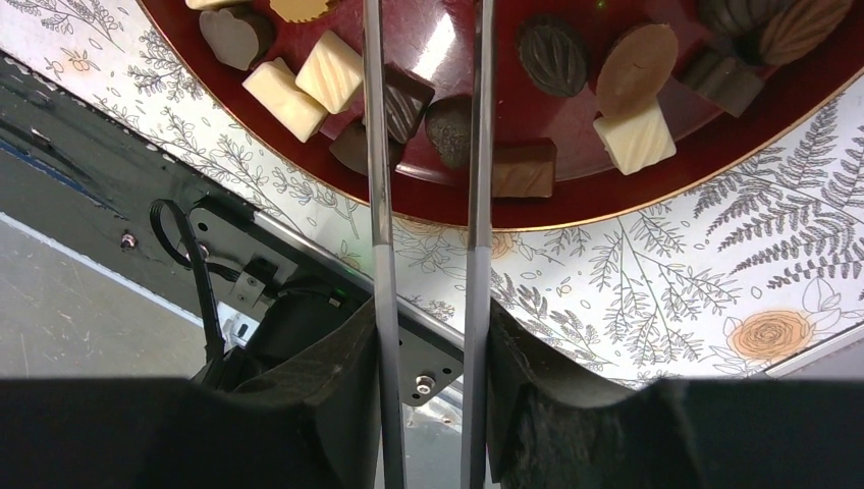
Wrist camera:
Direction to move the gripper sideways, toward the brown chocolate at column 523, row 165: right.
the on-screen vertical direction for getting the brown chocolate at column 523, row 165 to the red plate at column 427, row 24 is up
